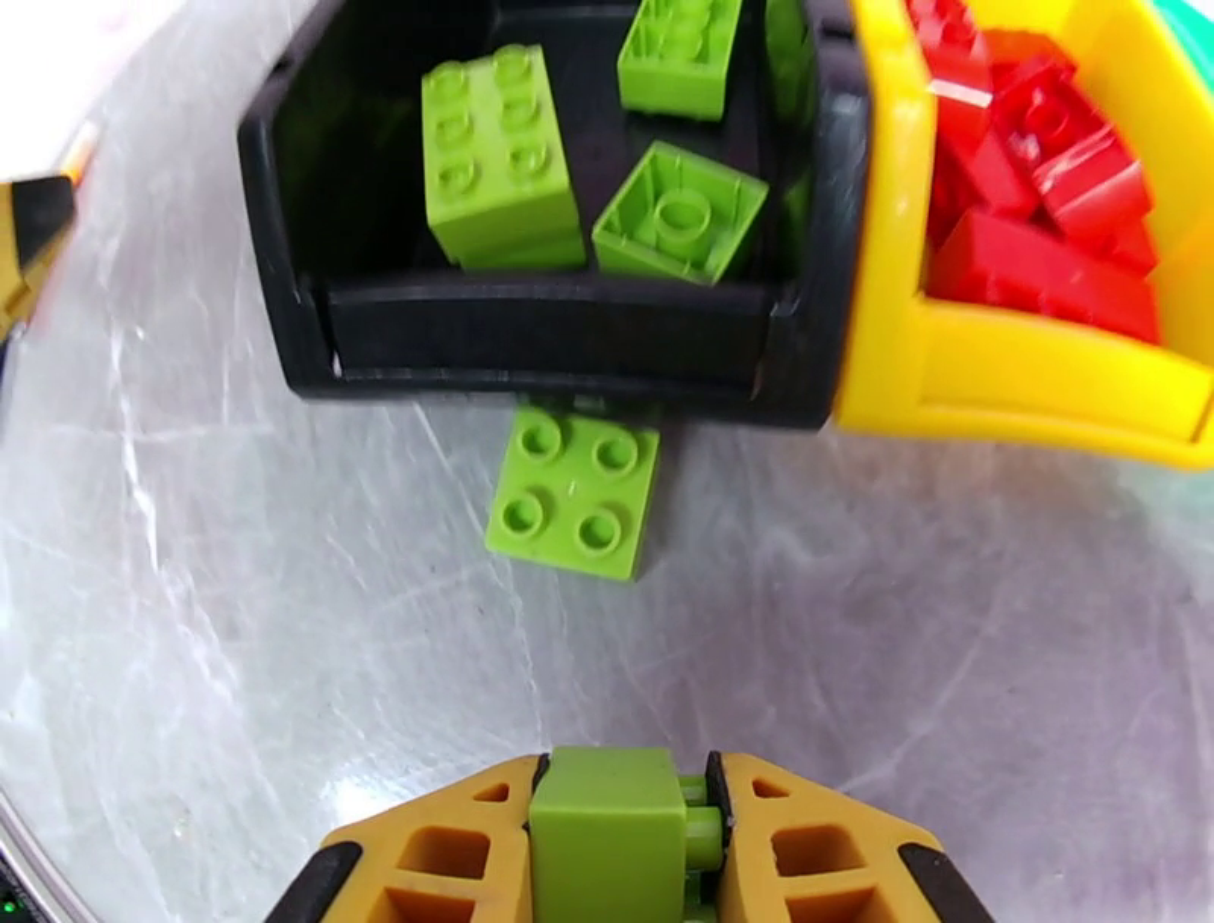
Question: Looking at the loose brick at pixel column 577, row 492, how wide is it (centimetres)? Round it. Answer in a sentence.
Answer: Side to side, the width of the loose brick at pixel column 577, row 492 is about 3 centimetres.

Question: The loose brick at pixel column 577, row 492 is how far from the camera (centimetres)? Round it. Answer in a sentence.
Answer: Seen from the camera, the loose brick at pixel column 577, row 492 lies at a depth of 13 centimetres.

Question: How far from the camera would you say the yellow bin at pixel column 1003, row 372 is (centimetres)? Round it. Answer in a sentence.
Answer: The yellow bin at pixel column 1003, row 372 is at a depth of 11 centimetres.

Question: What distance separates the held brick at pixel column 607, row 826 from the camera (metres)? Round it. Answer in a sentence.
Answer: The held brick at pixel column 607, row 826 lies at roughly 0.07 metres from the camera.

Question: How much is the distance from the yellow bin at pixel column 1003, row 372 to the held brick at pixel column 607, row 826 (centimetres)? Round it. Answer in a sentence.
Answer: The estimated distance from the held brick at pixel column 607, row 826 to the yellow bin at pixel column 1003, row 372 is 11 centimetres.

